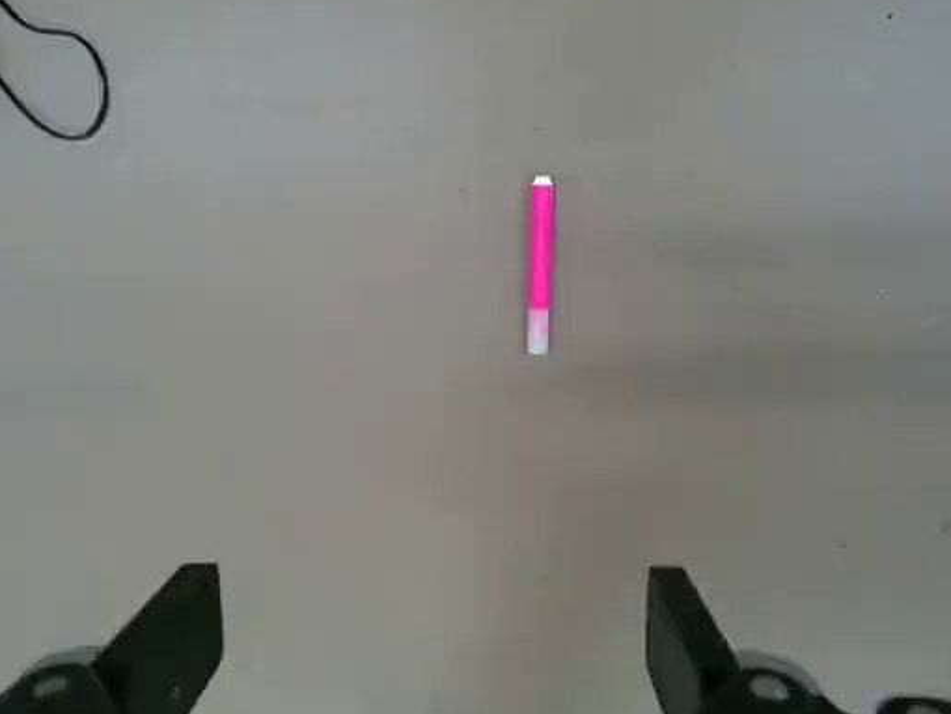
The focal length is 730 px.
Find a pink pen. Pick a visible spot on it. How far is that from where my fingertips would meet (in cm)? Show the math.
Where the fingertips would meet: pixel (438, 576), depth ≈ 15.6 cm
Pink pen: pixel (539, 261), depth ≈ 54.3 cm
Forward = object depth − fingertip depth = 54.3 − 15.6 = 38.7 cm
Right of the fingertips ≈ 5.5 cm
Down from the fingertips ≈ -11.1 cm
Straight-line distance = √(forward² + right² + down²) = √(38.7² + 5.5² + (-11.1)²) = 40.6 cm
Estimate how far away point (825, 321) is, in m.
0.552
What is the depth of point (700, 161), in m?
0.527
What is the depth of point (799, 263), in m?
0.542
